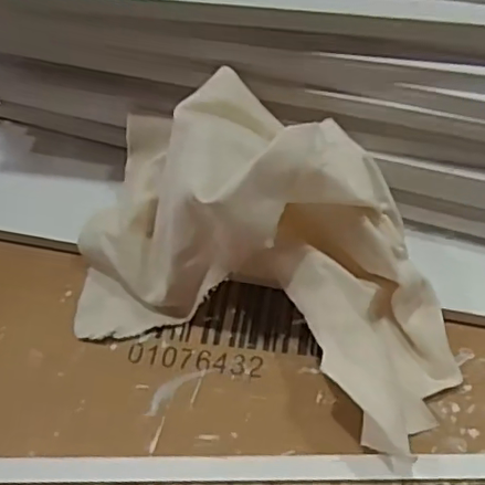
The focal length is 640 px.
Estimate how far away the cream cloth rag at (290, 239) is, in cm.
36.4
